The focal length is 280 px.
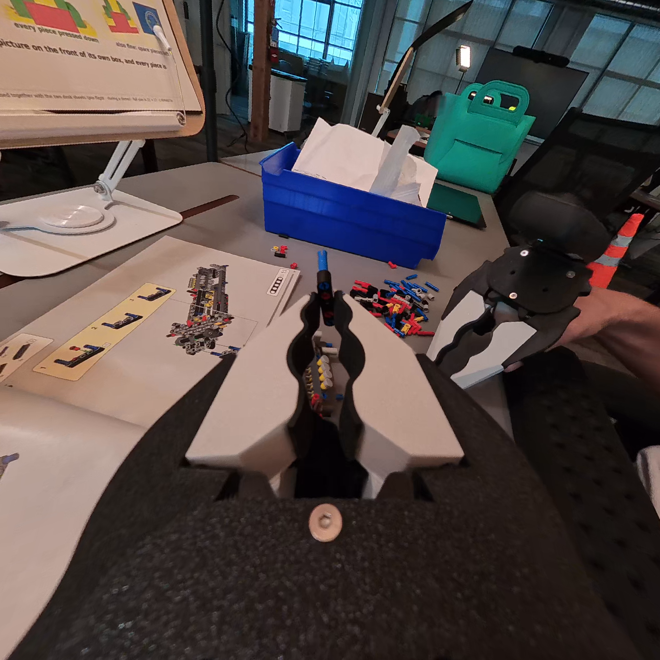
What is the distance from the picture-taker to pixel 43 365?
0.696ft

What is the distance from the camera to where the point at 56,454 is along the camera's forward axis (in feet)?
0.531

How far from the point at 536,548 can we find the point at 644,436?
50.1cm

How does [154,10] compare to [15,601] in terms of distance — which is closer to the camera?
[15,601]

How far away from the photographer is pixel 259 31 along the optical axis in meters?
3.223

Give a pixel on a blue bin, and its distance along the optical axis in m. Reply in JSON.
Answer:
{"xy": [350, 214], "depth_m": 0.421}

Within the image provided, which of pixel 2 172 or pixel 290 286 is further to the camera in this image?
pixel 2 172

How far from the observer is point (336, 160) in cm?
51.7

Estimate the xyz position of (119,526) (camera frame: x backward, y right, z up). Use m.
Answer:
(-0.052, -0.040, -0.037)

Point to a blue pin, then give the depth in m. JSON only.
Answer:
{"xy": [322, 260], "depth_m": 0.140}

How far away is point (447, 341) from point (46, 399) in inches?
12.47

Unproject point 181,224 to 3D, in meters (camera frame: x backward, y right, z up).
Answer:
(-0.424, -0.227, 0.161)

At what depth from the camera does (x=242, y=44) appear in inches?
186.07

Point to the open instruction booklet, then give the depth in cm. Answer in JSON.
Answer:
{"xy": [161, 321], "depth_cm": 27.0}

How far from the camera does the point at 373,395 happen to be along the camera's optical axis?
0.265ft

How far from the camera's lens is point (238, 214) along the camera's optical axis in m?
0.490

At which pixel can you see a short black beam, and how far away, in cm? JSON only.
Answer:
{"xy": [326, 301], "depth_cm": 13.8}

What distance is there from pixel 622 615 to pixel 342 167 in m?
0.603

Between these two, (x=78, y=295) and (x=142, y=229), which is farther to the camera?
(x=142, y=229)

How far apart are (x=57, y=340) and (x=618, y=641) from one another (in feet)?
1.083

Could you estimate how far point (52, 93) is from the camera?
0.238 meters
